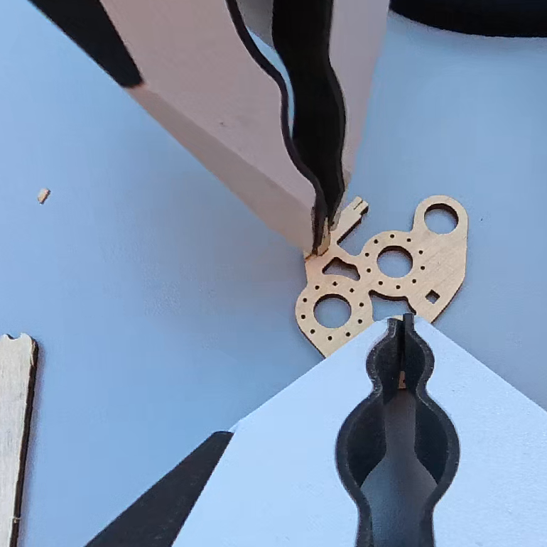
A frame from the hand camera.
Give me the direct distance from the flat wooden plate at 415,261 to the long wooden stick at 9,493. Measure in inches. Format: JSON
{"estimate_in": 4.6}
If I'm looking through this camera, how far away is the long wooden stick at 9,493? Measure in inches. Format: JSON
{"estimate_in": 5.7}
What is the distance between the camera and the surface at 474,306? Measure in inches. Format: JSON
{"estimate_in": 6.1}
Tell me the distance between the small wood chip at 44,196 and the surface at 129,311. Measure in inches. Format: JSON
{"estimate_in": 1.7}
